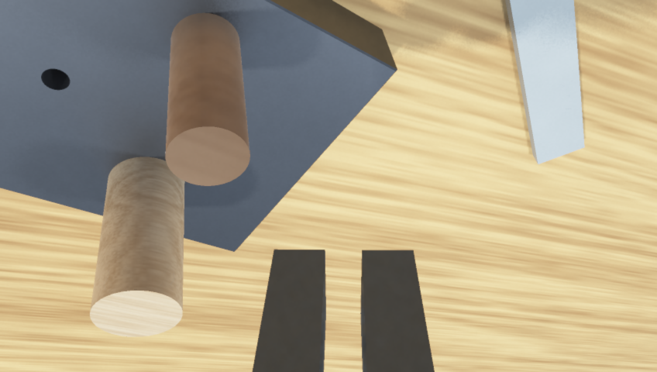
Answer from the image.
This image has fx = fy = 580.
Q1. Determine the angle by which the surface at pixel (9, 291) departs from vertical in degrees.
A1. 90

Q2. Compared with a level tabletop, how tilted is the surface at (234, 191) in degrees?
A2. 0

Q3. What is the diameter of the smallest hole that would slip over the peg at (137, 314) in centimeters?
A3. 2.3

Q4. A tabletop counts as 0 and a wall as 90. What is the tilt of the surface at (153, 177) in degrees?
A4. 90

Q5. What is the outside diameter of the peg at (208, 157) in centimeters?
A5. 1.7

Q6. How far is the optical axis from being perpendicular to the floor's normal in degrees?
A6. 41

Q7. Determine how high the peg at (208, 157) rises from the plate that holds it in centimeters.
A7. 4.2

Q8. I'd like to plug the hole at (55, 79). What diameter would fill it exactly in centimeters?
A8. 0.7

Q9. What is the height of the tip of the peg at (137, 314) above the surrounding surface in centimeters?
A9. 4.7

